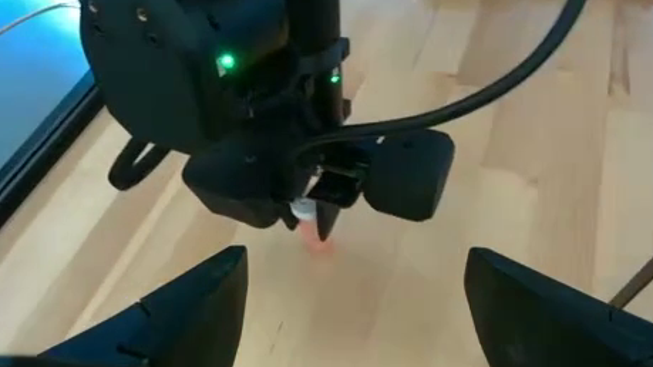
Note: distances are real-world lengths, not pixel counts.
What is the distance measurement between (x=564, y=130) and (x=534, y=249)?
132 mm

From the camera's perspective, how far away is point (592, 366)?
0.065 meters

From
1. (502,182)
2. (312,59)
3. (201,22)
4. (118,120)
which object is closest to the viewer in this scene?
(201,22)

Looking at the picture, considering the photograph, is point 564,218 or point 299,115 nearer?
point 299,115

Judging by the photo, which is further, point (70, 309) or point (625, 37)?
point (625, 37)

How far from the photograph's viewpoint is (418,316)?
0.341 meters

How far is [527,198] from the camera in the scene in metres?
0.387

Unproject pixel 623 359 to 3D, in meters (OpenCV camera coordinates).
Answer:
(0.039, 0.023, 0.060)

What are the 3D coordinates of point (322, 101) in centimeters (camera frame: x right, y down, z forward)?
(-0.3, -4.4, 25.2)

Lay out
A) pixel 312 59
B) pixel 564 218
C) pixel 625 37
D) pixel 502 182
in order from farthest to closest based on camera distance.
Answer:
pixel 625 37
pixel 502 182
pixel 564 218
pixel 312 59

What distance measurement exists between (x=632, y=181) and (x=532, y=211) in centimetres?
8.7

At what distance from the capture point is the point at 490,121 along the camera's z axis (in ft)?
1.455

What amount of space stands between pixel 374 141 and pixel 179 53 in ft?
0.436

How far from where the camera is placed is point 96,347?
0.060 metres

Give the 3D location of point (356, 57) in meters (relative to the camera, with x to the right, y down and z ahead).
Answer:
(0.034, -0.143, 0.529)

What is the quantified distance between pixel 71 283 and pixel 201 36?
334 millimetres

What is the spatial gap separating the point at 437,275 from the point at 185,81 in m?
0.261

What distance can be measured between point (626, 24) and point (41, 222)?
639mm

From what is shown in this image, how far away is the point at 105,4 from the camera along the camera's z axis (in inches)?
6.27

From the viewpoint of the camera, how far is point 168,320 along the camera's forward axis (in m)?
0.069

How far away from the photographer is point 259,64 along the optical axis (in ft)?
0.638

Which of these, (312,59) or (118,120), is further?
(312,59)

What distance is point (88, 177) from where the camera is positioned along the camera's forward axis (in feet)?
1.560
